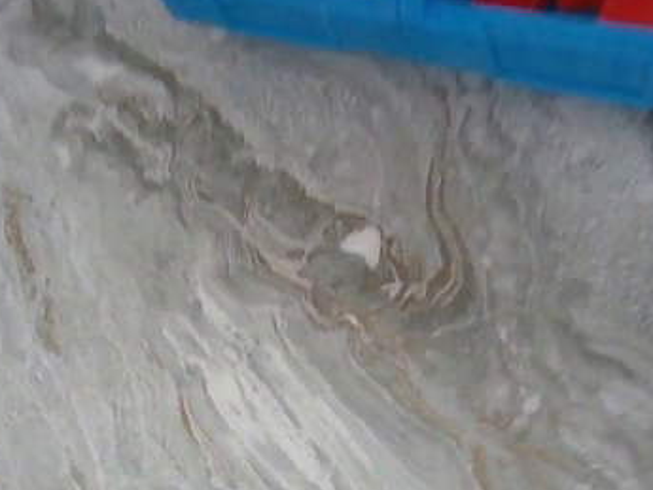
- Compare the surface at 178,227 with the surface at 356,341: which one is closer to the camera?
A: the surface at 178,227
B: the surface at 356,341
- B
- Compare the surface at 105,156 with the surface at 50,36: which one is closer to the camera?
A: the surface at 105,156
B: the surface at 50,36
- A
- Compare the surface at 16,362 with the surface at 186,63: which one is closer to the camera?
A: the surface at 186,63
B: the surface at 16,362
- B
